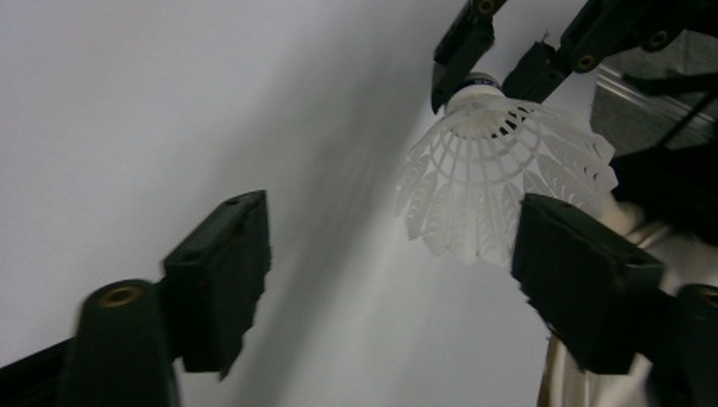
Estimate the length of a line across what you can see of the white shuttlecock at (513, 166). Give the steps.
Actual size ≈ 5.8 cm
Opposite edges: (468, 262), (542, 108)
Size in the image = √((542 - 468)² + (262 - 108)²) = 171 px
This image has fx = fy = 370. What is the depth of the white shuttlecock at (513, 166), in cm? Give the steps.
Distance = focal length · actual size / size in the image = 370 · 5.8 / 171 = 12.5 cm
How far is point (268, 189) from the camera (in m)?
0.238
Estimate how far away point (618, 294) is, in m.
0.067
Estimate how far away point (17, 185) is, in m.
0.212
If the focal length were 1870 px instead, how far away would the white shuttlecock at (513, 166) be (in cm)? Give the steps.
Distance = focal length · actual size / size in the image = 1870 · 5.8 / 171 = 63.4 cm
